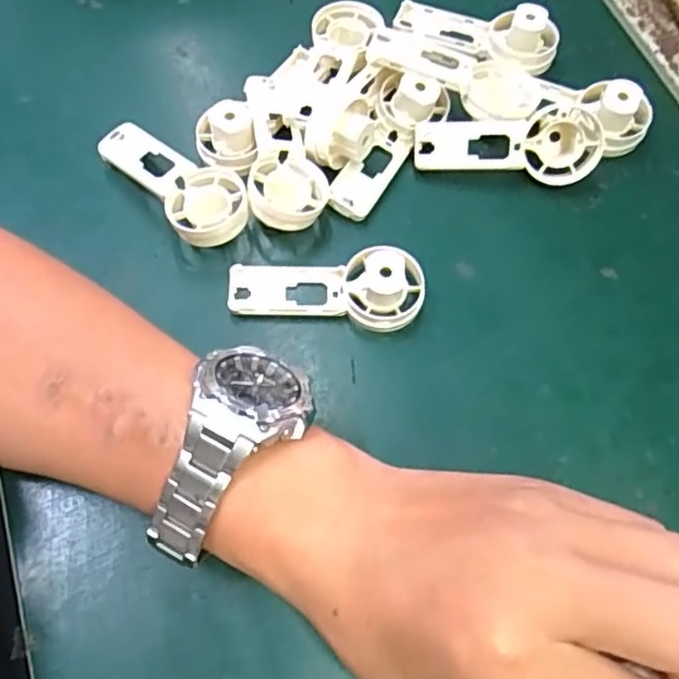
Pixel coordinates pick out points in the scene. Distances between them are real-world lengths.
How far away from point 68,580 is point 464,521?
17.0 centimetres

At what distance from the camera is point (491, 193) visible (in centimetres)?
35.2

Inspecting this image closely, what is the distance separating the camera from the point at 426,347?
0.325 metres

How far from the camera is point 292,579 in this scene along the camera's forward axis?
237 mm

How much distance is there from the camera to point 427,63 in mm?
343

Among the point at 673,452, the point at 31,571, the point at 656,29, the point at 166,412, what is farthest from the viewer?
the point at 656,29

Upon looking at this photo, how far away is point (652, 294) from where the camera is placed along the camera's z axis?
0.335 metres

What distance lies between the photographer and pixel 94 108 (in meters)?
0.367

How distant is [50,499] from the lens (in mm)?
286

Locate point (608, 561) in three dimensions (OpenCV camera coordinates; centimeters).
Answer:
(7.6, 6.3, 19.5)

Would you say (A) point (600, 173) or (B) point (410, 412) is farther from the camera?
(A) point (600, 173)

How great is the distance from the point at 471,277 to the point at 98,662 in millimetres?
240

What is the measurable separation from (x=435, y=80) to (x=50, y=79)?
0.719ft

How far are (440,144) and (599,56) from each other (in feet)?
0.420

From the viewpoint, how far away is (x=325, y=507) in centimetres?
23.8

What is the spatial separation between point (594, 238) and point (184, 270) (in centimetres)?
21.2

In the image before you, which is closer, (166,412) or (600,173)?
(166,412)

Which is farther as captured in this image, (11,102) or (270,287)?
(11,102)

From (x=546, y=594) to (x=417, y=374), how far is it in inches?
5.67

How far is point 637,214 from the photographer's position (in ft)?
1.151

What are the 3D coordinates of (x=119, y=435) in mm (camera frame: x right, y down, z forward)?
(-82, 36, 245)

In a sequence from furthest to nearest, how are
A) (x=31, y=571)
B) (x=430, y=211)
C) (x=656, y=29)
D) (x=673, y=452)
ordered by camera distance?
(x=656, y=29) → (x=430, y=211) → (x=673, y=452) → (x=31, y=571)

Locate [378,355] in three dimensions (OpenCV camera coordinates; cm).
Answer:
(1.9, 0.8, 32.3)
